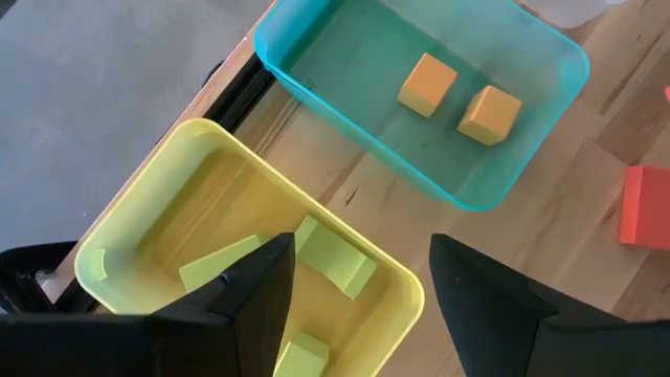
Should someone who says the small orange block located at [426, 85] appears right of the gripper in the wrist camera view be corrected?
Answer:
no
If a crop mistakenly cut the part of the yellow bin located at [207, 197] out of the photo, which half was kept, left or right?
Answer:
right
With pixel columns counted from the left edge, is the centre column minus the red block located at [645, 214]'s column negative or positive?
Answer:
negative
